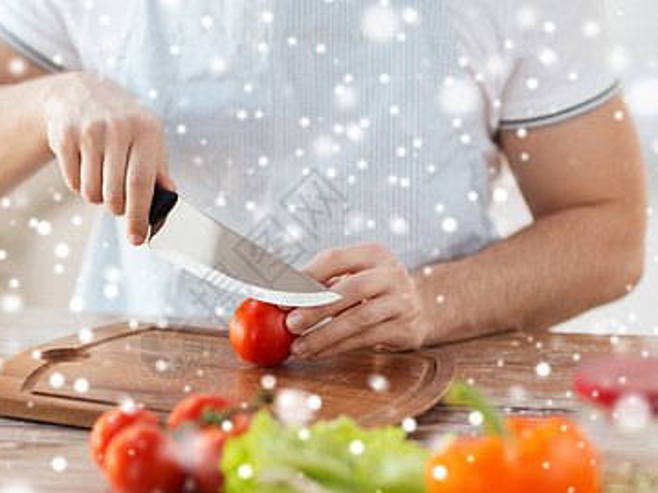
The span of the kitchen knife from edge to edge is 4.9 centimetres.
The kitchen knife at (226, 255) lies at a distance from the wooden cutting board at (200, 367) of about 10.3 centimetres.
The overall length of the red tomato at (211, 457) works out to 6.0 centimetres.
